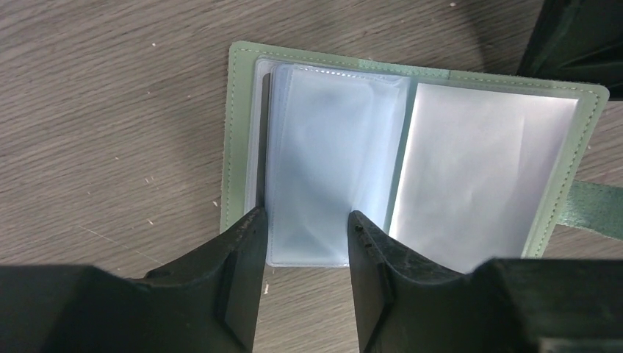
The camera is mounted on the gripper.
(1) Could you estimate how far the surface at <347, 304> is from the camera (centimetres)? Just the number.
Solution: 18.7
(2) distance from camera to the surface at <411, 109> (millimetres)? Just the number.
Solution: 148
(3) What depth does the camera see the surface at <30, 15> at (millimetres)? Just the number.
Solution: 132
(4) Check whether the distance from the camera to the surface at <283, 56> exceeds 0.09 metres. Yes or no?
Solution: yes
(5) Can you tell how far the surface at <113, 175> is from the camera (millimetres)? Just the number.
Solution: 153
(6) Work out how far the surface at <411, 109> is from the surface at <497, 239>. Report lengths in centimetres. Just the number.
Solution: 8.2
